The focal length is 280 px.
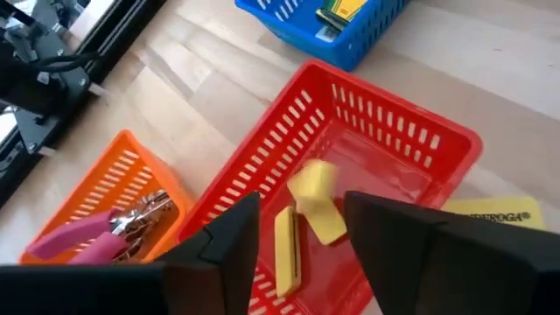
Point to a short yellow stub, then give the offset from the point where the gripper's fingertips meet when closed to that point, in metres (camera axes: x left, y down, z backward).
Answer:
(315, 194), offset (-0.014, 0.008, -0.084)

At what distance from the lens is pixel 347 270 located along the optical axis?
0.612 feet

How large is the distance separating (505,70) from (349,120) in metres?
0.105

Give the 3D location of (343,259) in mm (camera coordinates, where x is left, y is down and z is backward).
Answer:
(-43, 69, -190)

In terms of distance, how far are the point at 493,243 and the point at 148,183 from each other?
0.922 feet

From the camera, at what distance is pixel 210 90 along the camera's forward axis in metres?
0.297

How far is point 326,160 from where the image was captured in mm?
217

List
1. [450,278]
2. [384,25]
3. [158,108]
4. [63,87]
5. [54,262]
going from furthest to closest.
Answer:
[63,87]
[158,108]
[54,262]
[384,25]
[450,278]

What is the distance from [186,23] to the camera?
35.2cm

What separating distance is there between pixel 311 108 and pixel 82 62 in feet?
1.101

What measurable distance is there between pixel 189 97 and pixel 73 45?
279 millimetres

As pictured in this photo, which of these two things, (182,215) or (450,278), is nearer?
(450,278)

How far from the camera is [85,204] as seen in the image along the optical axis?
0.834 ft

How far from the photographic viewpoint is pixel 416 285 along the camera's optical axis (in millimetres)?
62

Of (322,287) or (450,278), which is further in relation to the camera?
(322,287)

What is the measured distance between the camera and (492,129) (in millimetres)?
180

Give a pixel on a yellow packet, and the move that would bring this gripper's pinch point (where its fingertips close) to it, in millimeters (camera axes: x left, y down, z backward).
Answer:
[494,213], offset (-112, 14, -51)

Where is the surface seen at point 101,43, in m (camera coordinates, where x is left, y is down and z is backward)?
(0.246, -0.156, -0.393)

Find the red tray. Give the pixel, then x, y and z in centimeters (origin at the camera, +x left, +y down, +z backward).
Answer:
(398,131), at (-7.4, -1.5, -17.6)

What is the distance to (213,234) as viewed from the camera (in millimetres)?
71
